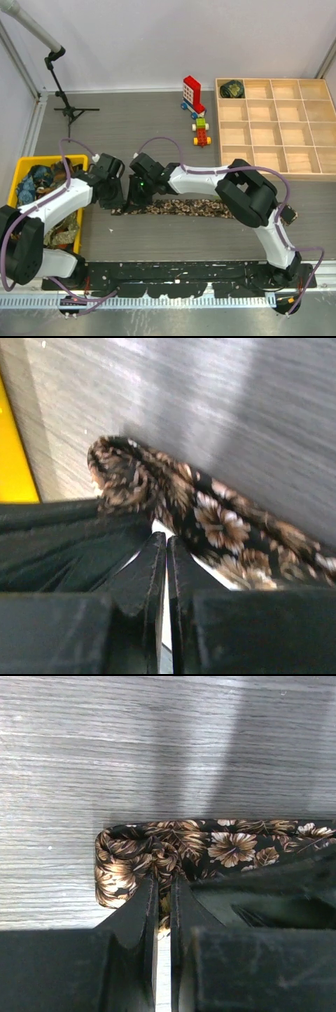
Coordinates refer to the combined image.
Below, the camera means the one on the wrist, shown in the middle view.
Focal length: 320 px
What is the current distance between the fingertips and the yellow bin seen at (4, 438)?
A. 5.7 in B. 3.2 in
A
